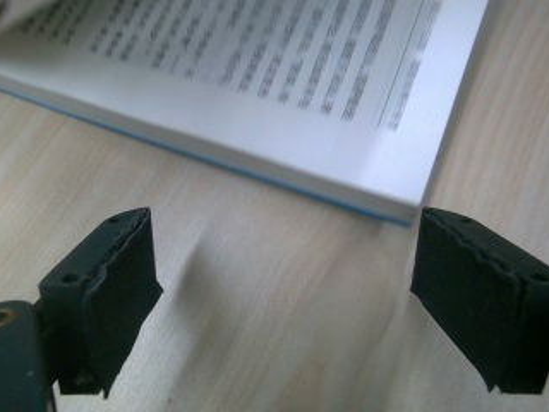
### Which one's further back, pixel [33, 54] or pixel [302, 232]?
Pixel [33, 54]

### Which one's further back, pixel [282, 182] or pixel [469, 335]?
Pixel [282, 182]

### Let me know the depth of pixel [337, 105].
Roughly 0.138 metres

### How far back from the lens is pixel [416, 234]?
Roughly 0.125 metres

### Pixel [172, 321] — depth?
Roughly 0.119 metres

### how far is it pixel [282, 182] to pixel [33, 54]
Roughly 0.120 metres

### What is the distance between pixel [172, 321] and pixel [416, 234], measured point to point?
Roughly 0.085 metres

